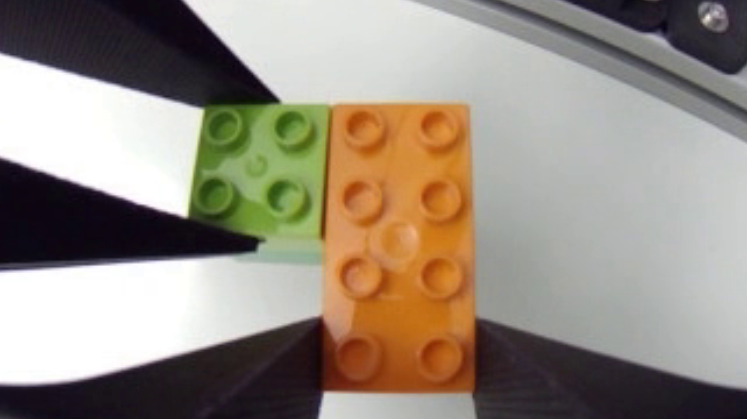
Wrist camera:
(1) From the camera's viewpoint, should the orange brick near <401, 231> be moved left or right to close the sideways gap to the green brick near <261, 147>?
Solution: left
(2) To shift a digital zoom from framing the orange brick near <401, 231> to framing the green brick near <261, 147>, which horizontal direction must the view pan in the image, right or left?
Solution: left
